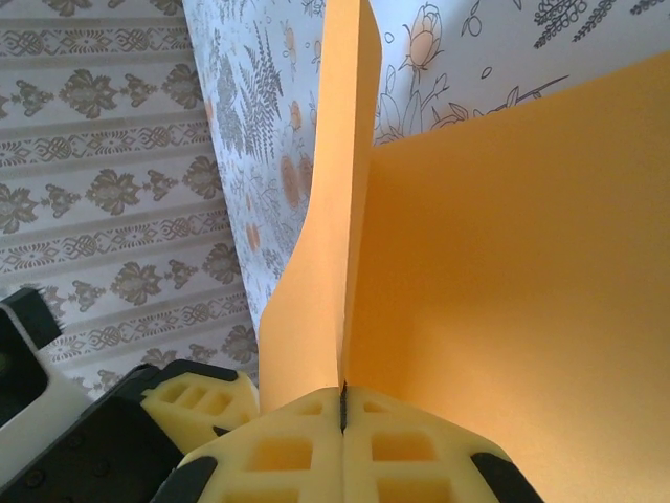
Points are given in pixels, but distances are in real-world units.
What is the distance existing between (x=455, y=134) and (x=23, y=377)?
0.171 m

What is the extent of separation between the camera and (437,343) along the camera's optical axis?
122 mm

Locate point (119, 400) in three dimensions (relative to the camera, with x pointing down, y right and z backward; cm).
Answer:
(6.2, -9.0, -16.7)

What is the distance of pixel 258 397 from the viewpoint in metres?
0.159

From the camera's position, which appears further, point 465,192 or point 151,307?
point 151,307

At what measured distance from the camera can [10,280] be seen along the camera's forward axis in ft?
1.851

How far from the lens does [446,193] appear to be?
0.116 meters

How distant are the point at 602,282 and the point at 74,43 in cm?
71.3

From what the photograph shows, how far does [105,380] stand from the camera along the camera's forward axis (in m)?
0.618

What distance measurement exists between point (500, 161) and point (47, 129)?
2.176ft

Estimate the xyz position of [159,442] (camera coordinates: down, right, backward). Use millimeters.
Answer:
(81, -76, -171)

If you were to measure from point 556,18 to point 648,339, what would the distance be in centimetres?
7.3

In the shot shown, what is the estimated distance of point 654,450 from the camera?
0.086 metres

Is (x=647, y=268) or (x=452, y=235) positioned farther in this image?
(x=452, y=235)

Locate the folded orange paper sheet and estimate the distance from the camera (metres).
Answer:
[503, 263], 0.105 metres

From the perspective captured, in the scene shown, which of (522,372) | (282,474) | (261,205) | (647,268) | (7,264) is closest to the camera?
(282,474)

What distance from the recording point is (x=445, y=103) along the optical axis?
13.2 cm

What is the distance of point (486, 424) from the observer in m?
0.115
